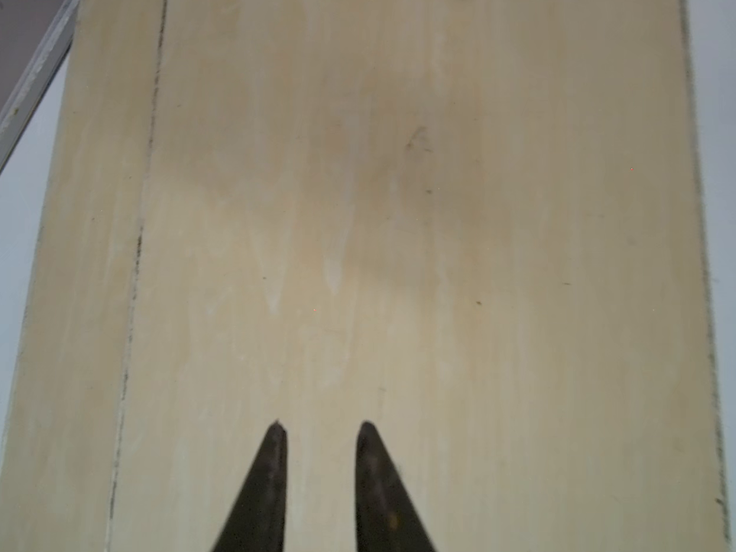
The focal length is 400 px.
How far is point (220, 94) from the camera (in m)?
0.23
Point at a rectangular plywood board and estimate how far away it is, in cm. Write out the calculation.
Pixel: (55, 486)
Opposite edges: (40, 227), (138, 240)
Span in the image = sqrt((138 - 40)^2 + (240 - 227)^2) = 99 px
Physical span ≈ 5.7 cm
Distance from the camera = focal length * physical span / span in the image = 400 * 5.7 / 99 = 23.0 cm
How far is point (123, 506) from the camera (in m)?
0.21
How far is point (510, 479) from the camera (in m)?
0.20
